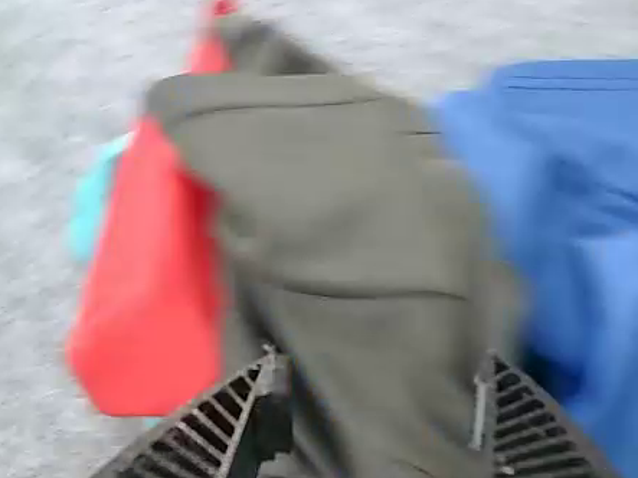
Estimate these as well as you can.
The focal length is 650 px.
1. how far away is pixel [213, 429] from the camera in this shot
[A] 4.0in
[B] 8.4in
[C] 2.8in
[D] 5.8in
A
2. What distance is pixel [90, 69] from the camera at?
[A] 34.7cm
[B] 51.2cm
A
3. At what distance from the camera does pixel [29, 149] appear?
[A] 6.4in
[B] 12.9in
B
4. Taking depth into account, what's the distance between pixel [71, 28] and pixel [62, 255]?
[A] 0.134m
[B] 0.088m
A
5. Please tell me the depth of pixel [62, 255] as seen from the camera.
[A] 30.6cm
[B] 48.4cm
A
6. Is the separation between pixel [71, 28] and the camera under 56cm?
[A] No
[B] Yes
B
